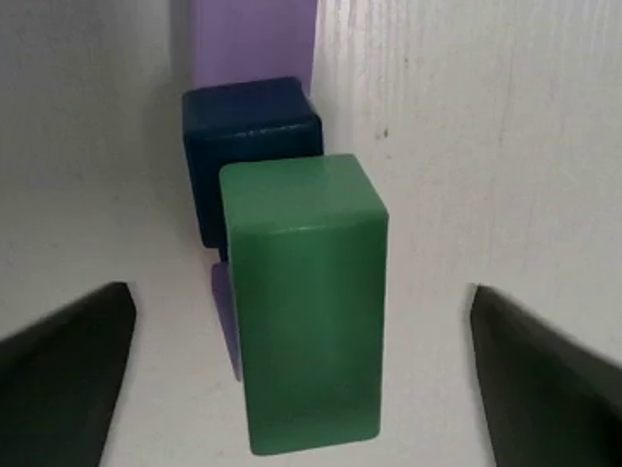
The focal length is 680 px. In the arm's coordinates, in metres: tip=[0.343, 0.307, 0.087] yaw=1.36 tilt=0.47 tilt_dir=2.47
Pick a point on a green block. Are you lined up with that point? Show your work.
Green block: pixel (304, 217)
Spot straight below the gripper: (300, 299)
Gap right in the picture ≈ -0.002 m
Gap up in the picture ≈ 0.026 m
Picture right, in the arm's axes = (cos(yaw), sin(yaw)) = (cos(1.36), sin(1.36)) = (0.209, 0.978)
Picture up, in the arm's axes = (-sin(yaw), cos(yaw)) = (-0.978, 0.209)
Move = gap right * picture right + gap up * picture up = -0.002 * (0.209, 0.978) + 0.026 * (-0.978, 0.209) = (-0.026, 0.003) m
New position = tip + move = (0.343, 0.307) + (-0.026, 0.003) = (0.317, 0.310) m
Length of the move = sqrt((-0.026)^2 + 0.003^2) = 0.026 m
Lined up (within 0.02 m)? 0.026 >= 0.02, so no
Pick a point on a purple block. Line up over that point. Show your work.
Purple block: pixel (254, 11)
Spot straight below the gripper: (300, 299)
Gap right in the picture ≈ -0.002 m
Gap up in the picture ≈ 0.055 m
Picture right, in the arm's axes = (cos(yaw), sin(yaw)) = (cos(1.36), sin(1.36)) = (0.209, 0.978)
Picture up, in the arm's axes = (-sin(yaw), cos(yaw)) = (-0.978, 0.209)
Move = gap right * picture right + gap up * picture up = -0.002 * (0.209, 0.978) + 0.055 * (-0.978, 0.209) = (-0.054, 0.010) m
New position = tip + move = (0.343, 0.307) + (-0.054, 0.010) = (0.289, 0.317) m
Length of the move = sqrt((-0.054)^2 + 0.010^2) = 0.055 m
Already lined up (within 0.02 m)? 0.055 >= 0.02, so no
